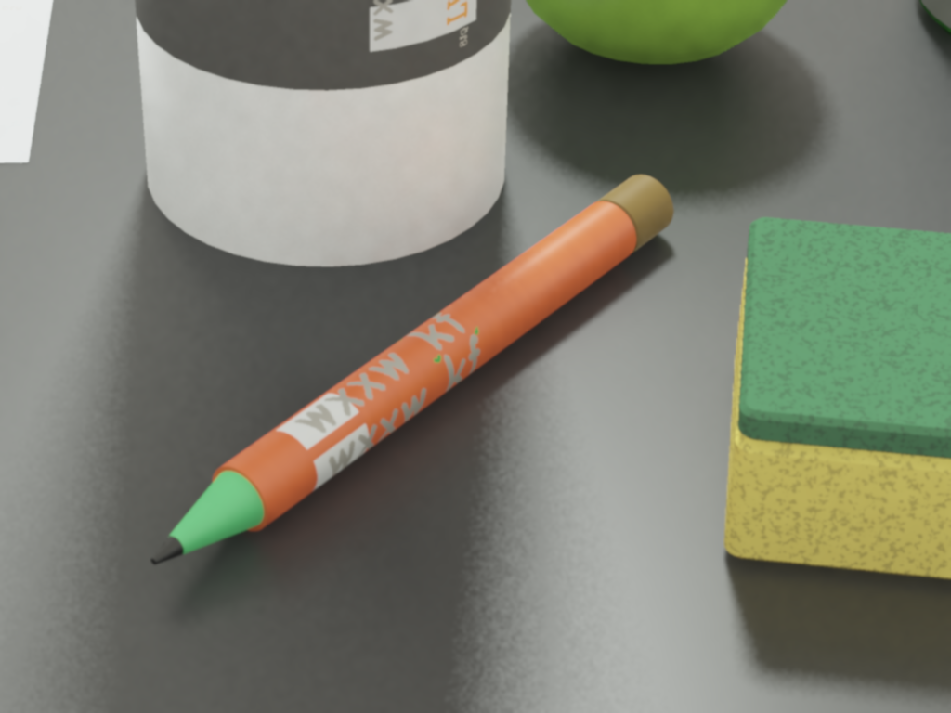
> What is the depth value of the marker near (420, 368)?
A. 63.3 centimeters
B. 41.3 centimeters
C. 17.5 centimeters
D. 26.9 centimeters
B
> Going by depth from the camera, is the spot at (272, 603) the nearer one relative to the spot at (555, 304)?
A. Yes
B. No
A
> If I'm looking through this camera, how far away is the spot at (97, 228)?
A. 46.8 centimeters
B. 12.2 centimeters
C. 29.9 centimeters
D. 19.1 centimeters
A
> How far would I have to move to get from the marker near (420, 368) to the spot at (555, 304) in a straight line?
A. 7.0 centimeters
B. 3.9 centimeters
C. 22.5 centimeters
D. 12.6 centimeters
B
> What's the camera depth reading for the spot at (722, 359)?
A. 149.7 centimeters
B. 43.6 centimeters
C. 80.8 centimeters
B
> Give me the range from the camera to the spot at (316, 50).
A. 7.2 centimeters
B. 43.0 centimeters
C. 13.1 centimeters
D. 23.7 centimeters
B
